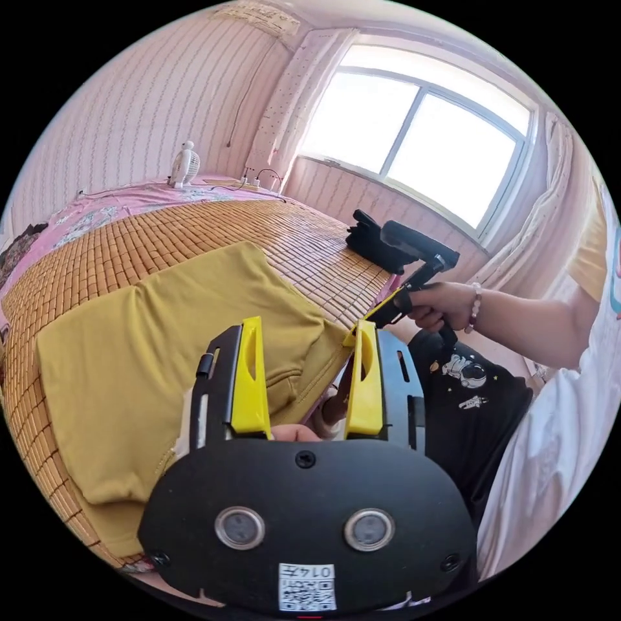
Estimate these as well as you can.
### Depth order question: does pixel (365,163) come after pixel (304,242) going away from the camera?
Yes

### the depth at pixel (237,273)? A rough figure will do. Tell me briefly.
Roughly 285 mm.

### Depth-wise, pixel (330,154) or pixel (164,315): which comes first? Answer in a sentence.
Pixel (164,315) is closer to the camera.

